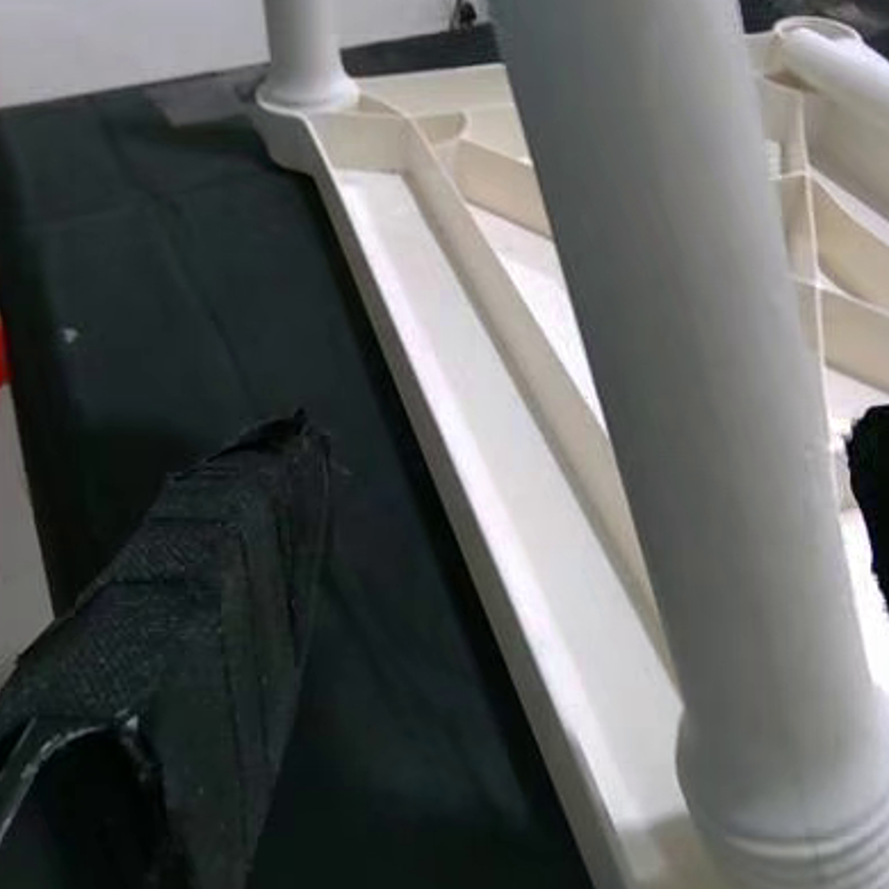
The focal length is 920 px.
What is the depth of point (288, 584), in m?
0.087
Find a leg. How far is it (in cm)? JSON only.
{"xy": [673, 340], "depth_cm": 12.9}
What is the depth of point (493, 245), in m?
0.432
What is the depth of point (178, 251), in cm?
42.8
